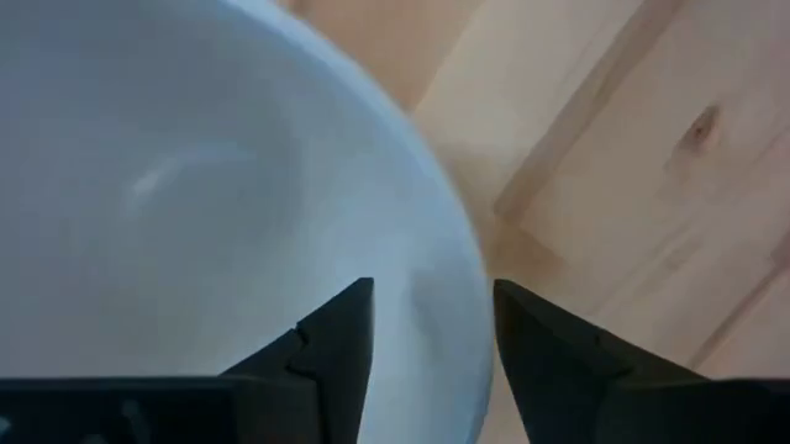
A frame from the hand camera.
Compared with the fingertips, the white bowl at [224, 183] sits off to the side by 7.1 centimeters left.
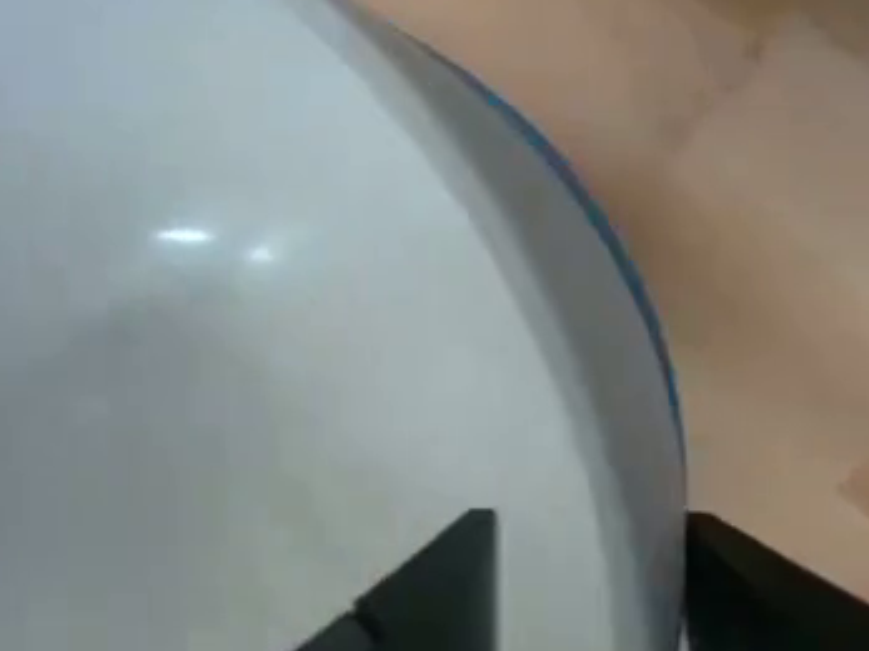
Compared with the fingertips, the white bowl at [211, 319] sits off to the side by 6.6 centimeters left.
